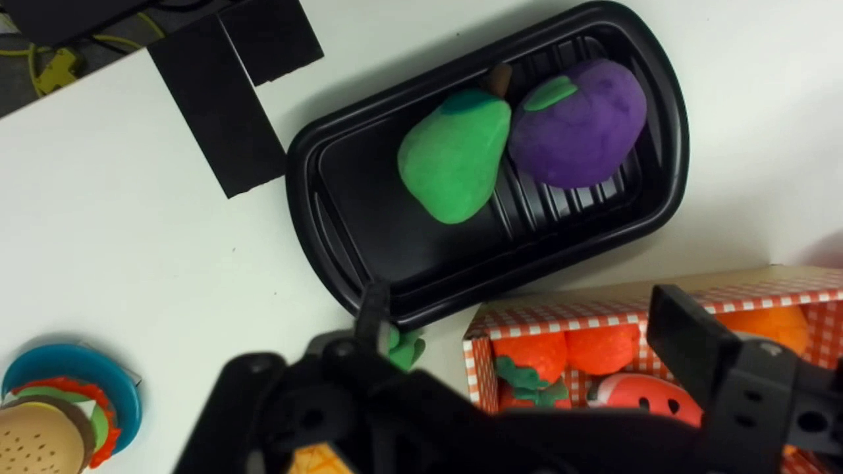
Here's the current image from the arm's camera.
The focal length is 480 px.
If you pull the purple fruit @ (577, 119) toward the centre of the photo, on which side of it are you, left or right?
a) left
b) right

a) left

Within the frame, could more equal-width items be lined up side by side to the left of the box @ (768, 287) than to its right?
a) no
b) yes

b) yes

